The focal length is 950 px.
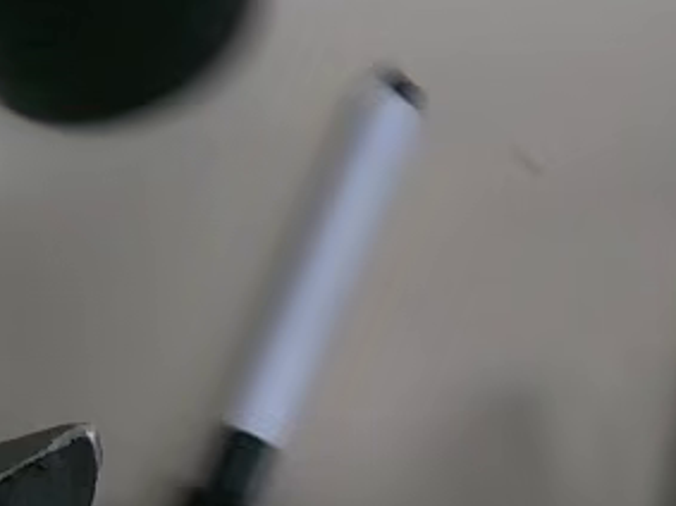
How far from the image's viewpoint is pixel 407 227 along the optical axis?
0.549 ft

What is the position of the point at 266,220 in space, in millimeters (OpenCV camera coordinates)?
(-13, -5, 171)

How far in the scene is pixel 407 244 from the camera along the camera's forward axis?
0.166 meters

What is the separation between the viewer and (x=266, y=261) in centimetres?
16.7

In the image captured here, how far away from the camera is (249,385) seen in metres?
0.150

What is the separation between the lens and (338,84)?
186mm

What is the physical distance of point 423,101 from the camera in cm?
18.1

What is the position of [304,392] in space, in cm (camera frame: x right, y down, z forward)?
(-0.5, 2.3, 15.2)

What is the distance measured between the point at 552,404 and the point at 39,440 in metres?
0.085

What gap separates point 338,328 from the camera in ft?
0.520

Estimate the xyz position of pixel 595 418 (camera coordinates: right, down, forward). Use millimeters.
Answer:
(40, 26, 146)

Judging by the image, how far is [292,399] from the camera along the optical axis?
151 mm

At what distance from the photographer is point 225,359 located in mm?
158
